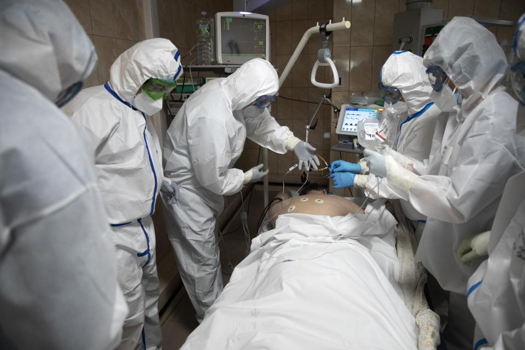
Which is closer to where the photo was taken from, the white latex glove at (473, 247) or the blue nitrile glove at (344, 167)?

The white latex glove

Estimate how far from the lens the plastic water bottle is.

2.8 meters

What's the range from the camera to the iv bag?

2.0 meters

Distance of the spot at pixel (64, 58) from the lens?

1.0 meters

From where this photo was taken, how far away is the spot at pixel (471, 47)?

1.6 meters

Estimate depth: the spot at pixel (11, 104).

0.9 meters

What is the distance between the camera and the spot at pixel (64, 171)?

0.9 meters

